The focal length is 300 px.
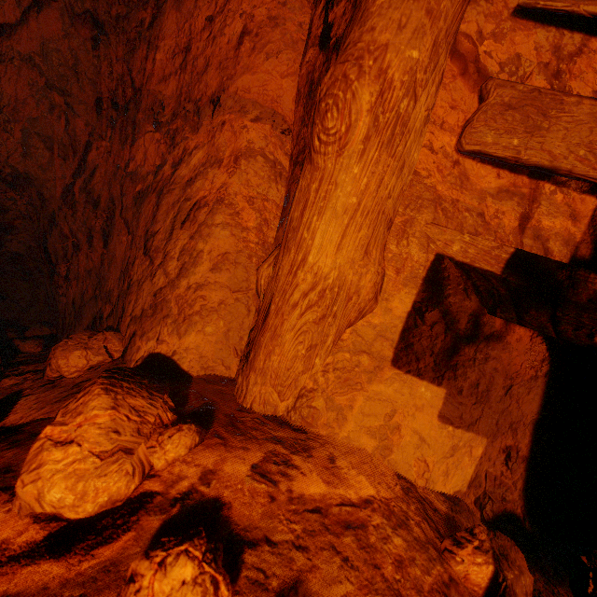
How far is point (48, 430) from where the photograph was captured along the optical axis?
2.28 ft

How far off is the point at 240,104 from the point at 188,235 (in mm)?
697

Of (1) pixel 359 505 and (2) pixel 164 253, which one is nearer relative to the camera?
(1) pixel 359 505

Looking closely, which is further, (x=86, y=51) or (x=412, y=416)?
(x=86, y=51)

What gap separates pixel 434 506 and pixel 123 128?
265 centimetres

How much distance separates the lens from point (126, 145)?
6.54 ft

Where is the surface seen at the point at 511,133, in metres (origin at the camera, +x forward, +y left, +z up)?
(1.05, -0.75, 0.58)

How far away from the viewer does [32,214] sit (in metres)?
2.73

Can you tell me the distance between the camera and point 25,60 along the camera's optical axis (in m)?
2.32

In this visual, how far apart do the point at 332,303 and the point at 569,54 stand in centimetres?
128

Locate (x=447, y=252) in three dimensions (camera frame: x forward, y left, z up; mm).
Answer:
(1119, -558, 173)

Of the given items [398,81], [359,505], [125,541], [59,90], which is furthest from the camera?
[59,90]

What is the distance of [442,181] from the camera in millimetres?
1156

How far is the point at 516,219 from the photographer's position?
1.17 metres

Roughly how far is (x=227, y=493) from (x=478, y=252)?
3.63ft

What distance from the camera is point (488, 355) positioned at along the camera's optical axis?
112 centimetres

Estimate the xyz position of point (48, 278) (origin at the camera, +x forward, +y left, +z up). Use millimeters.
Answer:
(2639, 2214, 177)

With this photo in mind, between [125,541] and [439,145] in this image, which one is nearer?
[125,541]

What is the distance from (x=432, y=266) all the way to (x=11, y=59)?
138 inches

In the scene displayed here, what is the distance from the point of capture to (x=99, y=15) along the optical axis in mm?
1937

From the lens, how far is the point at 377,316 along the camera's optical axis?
1062 millimetres

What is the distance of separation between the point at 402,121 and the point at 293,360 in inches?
31.5

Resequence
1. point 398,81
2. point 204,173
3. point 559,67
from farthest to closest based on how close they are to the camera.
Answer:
1. point 204,173
2. point 559,67
3. point 398,81
